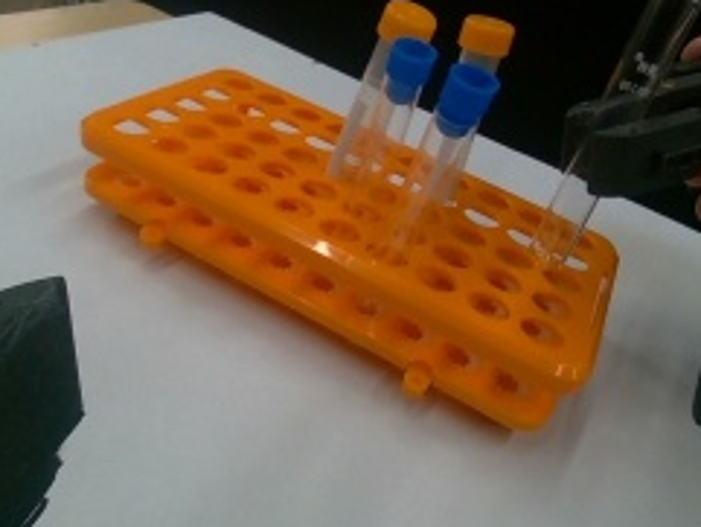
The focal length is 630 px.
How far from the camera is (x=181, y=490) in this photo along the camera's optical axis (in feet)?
0.673

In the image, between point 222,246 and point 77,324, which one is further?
point 222,246

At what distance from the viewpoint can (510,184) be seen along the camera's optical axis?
0.455 m

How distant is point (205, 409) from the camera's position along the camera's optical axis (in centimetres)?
23.5

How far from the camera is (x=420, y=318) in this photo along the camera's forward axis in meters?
0.247

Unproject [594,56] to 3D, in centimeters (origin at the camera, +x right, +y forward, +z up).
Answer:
(37.9, 101.2, 32.1)

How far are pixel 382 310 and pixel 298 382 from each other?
0.160 ft

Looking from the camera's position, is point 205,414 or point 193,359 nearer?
point 205,414

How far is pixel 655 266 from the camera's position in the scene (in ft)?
1.383

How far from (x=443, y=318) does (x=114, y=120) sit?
0.177 meters

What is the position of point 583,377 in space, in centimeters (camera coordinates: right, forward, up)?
(8.5, 23.3, -4.2)

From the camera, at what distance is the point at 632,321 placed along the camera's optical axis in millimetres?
362

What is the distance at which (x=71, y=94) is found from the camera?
1.326 ft

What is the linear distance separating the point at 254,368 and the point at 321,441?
0.140 feet

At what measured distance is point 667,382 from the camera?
32.5 centimetres

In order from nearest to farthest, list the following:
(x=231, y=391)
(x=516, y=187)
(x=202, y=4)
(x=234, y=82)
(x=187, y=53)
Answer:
(x=231, y=391), (x=234, y=82), (x=516, y=187), (x=187, y=53), (x=202, y=4)

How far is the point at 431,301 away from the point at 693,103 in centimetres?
12.5

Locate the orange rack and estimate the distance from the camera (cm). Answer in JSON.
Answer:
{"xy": [286, 214], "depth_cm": 27.0}
